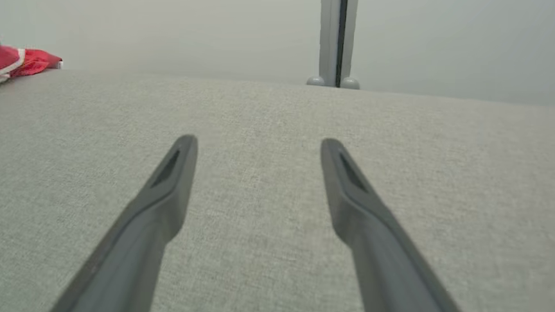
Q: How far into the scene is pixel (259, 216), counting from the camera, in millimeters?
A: Approximately 210 mm.
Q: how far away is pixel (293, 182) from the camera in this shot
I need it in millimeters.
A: Approximately 234 mm.
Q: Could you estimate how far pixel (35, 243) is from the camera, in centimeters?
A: Approximately 19.9 cm.
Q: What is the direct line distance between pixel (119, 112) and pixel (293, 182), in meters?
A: Approximately 0.220 m.
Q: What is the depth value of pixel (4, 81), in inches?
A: Approximately 17.4 in.
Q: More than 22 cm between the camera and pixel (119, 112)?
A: Yes.
